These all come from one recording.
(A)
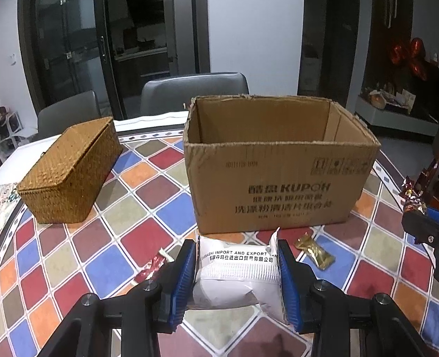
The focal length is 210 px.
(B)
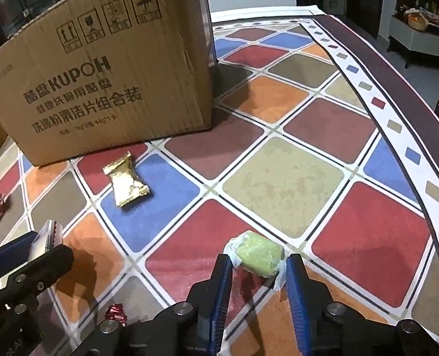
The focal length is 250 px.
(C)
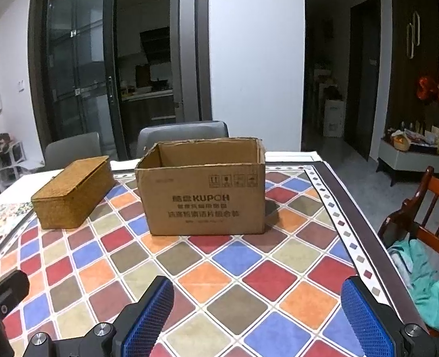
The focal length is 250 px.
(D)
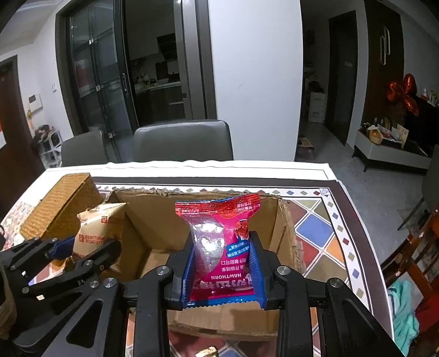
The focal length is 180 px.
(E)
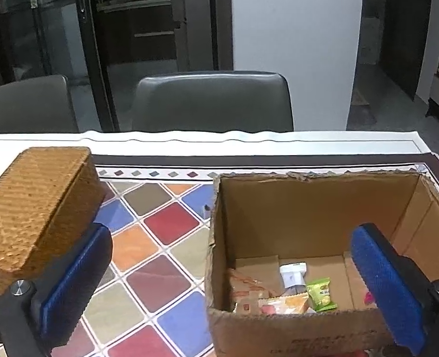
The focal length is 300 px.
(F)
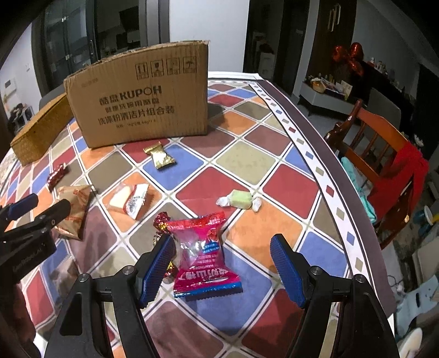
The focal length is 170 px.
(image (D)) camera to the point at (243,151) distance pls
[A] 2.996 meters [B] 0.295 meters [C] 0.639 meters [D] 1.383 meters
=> D
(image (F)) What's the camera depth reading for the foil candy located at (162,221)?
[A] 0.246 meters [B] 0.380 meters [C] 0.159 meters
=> C
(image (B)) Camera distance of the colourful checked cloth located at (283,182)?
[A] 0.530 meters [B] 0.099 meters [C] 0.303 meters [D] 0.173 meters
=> D
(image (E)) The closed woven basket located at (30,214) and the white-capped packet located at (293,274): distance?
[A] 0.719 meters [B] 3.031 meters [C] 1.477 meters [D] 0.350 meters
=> D
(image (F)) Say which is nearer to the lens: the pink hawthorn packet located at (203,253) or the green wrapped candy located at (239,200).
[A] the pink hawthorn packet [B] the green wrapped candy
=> A
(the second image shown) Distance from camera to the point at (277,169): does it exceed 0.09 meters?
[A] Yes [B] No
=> A
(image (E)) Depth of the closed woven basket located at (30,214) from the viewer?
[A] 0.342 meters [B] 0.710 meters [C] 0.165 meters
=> A
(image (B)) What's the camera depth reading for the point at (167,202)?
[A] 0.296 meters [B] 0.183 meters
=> B
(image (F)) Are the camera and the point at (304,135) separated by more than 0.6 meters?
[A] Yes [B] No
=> B
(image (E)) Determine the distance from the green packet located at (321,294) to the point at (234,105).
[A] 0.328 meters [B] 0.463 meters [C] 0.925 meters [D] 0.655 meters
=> B
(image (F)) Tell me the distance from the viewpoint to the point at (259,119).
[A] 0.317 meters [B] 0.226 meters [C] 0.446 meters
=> A
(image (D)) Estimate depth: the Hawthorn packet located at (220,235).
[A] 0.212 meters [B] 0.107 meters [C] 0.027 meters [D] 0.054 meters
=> B
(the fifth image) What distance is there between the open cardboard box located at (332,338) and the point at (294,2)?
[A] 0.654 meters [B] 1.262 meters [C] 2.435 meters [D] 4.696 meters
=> B
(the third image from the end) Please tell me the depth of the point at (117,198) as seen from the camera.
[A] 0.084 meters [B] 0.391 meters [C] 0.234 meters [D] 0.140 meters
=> C
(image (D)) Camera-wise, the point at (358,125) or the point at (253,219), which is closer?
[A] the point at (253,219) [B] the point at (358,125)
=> A
